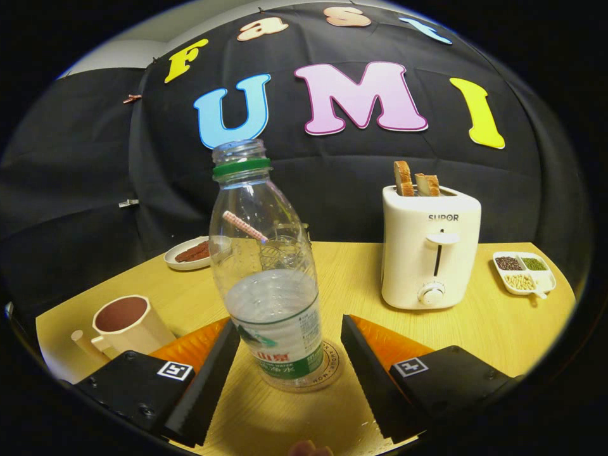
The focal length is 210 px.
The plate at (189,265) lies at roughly 43.4 cm from the camera.
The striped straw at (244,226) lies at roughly 9.3 cm from the camera.
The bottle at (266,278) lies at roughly 9.7 cm from the camera.
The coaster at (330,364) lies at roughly 14.8 cm from the camera.
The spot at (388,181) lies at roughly 49.0 cm from the camera.
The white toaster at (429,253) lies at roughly 18.7 cm from the camera.
